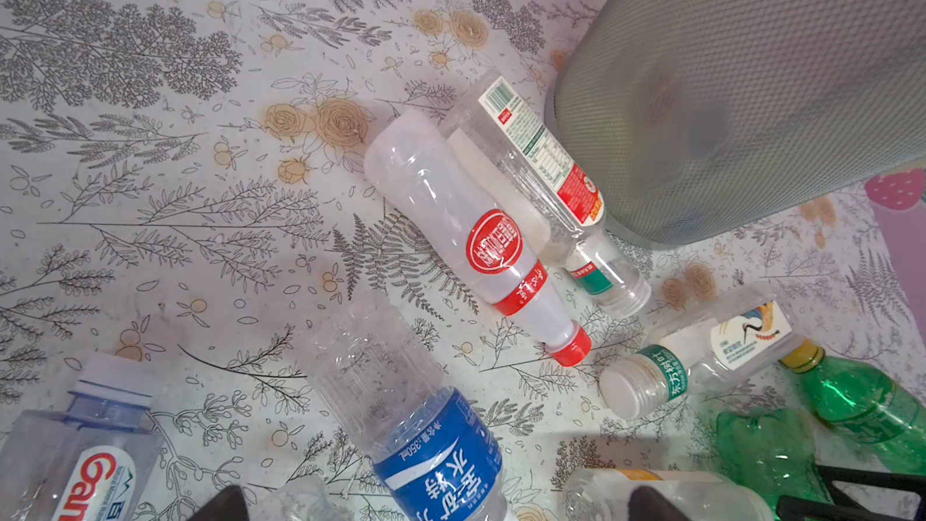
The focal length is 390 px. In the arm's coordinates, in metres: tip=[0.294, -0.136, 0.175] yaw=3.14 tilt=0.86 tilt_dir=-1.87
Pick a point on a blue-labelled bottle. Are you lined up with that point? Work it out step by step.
Blue-labelled bottle: at (366, 352)
Spot straight below the gripper: (349, 465)
Error right in the image ~ 0.006 m
Error up in the image ~ 0.065 m
Image right, in the arm's axes = (cos(yaw), sin(yaw)) = (cos(3.14), sin(3.14)) = (-1.000, 0.002)
Image up, in the arm's axes = (-sin(yaw), cos(yaw)) = (-0.002, -1.000)
Move = error right * image right + error up * image up = 0.006 * (-1.000, 0.002) + 0.065 * (-0.002, -1.000) = (-0.006, -0.065) m
Target = tip + move = (0.294, -0.136) + (-0.006, -0.065) = (0.288, -0.201) m
Length of the move = sqrt((-0.006)**2 + (-0.065)**2) = 0.065 m
Lined up (within 0.02 m)? 0.065 >= 0.02, so no
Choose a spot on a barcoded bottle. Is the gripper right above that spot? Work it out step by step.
Barcoded bottle: at (490, 128)
Spot straight below the gripper: (349, 465)
Error right in the image ~ 0.071 m
Error up in the image ~ 0.198 m
Image right, in the arm's axes = (cos(yaw), sin(yaw)) = (cos(3.14), sin(3.14)) = (-1.000, 0.002)
Image up, in the arm's axes = (-sin(yaw), cos(yaw)) = (-0.002, -1.000)
Move = error right * image right + error up * image up = 0.071 * (-1.000, 0.002) + 0.198 * (-0.002, -1.000) = (-0.071, -0.198) m
Target = tip + move = (0.294, -0.136) + (-0.071, -0.198) = (0.223, -0.334) m
Length of the move = sqrt((-0.071)**2 + (-0.198)**2) = 0.210 m
Lined up (within 0.02 m)? 0.210 >= 0.02, so no
